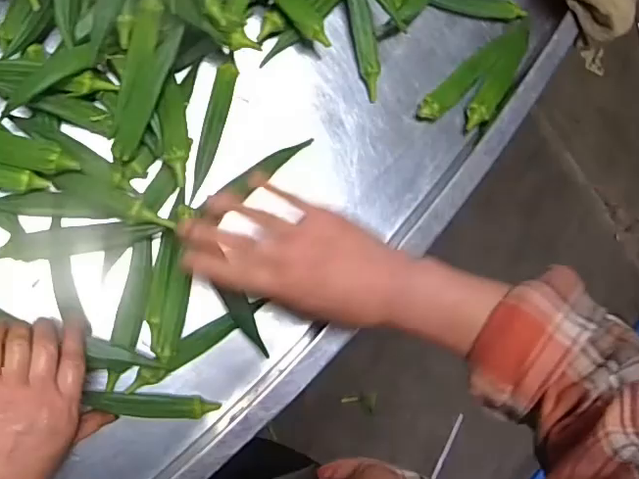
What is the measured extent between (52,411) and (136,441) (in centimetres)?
10.8

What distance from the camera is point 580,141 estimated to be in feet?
4.914

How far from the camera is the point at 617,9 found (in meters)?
0.547

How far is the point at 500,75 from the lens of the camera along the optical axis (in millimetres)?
561

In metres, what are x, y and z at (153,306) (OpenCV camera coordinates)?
(-0.126, 0.052, 0.449)

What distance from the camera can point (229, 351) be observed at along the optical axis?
1.610 feet

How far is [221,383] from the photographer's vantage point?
0.472 metres

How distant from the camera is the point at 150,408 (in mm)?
447

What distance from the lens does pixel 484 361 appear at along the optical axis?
0.381m

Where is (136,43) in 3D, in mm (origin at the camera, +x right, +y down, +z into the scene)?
(-134, -149, 425)

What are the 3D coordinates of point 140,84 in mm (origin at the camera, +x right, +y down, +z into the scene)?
(-134, -119, 434)

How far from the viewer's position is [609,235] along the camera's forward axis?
5.142 feet

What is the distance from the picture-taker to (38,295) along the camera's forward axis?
43.8cm
